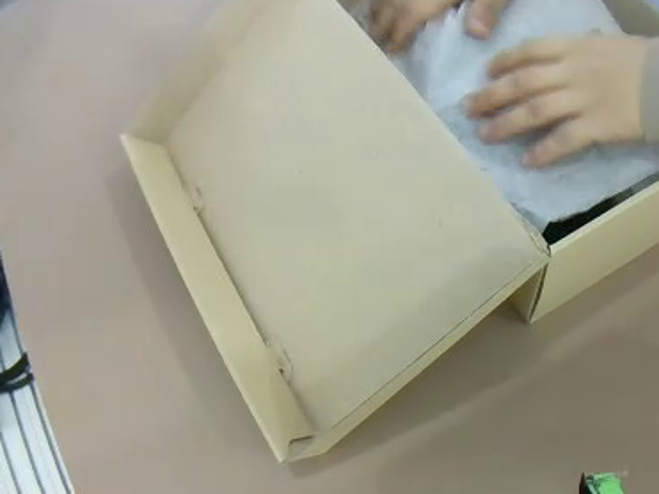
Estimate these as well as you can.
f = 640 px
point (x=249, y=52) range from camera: 52.6 cm
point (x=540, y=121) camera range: 40.4 cm
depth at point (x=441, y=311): 39.1 cm
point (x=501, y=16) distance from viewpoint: 48.0 cm
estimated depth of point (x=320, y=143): 46.9 cm
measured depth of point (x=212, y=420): 46.8 cm
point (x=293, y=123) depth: 48.7 cm
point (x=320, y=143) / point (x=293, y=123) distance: 3.3 cm
